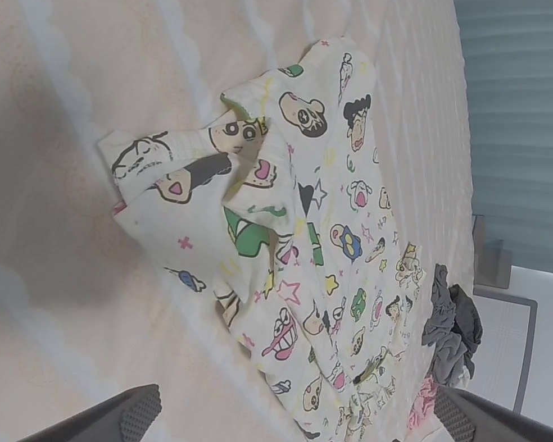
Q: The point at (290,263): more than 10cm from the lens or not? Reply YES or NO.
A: YES
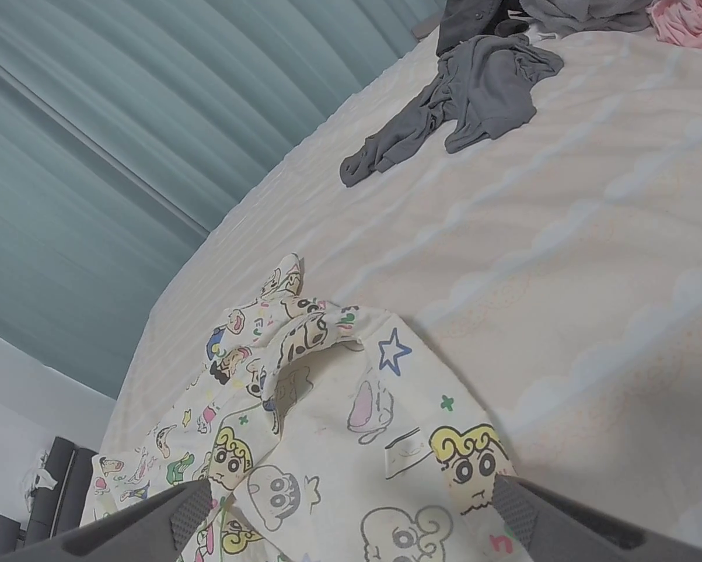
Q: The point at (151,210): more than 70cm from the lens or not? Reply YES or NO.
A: YES
